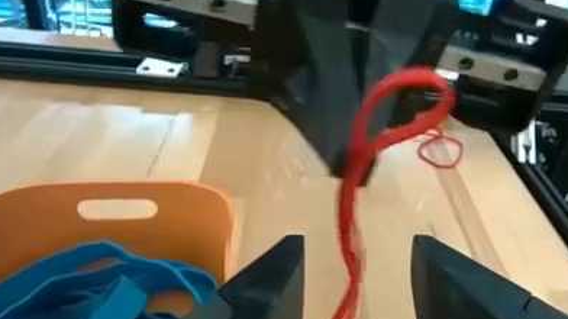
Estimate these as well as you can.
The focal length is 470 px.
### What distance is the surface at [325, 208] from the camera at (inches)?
16.2 inches

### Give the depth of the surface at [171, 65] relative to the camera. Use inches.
23.7 inches

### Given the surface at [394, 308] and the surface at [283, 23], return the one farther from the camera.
the surface at [394, 308]

